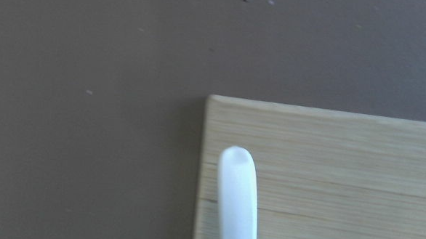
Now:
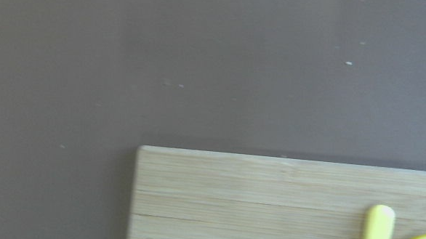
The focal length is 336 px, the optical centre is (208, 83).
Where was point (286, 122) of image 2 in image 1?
out of view
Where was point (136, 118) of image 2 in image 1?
[203, 53]
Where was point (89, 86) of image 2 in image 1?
[132, 4]
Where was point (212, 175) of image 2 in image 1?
[330, 146]
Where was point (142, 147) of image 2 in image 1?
[214, 97]
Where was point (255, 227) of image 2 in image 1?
[398, 231]
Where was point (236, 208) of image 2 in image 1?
[368, 200]
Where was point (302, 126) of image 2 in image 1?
out of view
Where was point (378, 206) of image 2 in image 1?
out of view
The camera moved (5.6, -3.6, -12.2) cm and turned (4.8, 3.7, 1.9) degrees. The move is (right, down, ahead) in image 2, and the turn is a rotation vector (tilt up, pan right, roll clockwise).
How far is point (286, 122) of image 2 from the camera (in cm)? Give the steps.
Same point in image 1: out of view, so can't triangulate
Depth by eye ≈ 33.2 cm
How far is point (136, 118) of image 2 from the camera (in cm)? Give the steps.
Same point in image 1: (203, 53)
Lens distortion: small
With the camera's turn undone = (203, 53) rotated by (-4.8, -3.7, -1.9) degrees = (181, 82)
Shift in x = 181 - 136 = 45 px
Pixels from centre = 181 - 208 = -27 px
Depth = (focal length × move right - pixels from centre × move ahead) / shift = (336 × 5.6 - (-27) × (-12.2)) / 45 = (1881.6 - 329.4) / 45 = 1552.2 / 45 = 34.5 cm
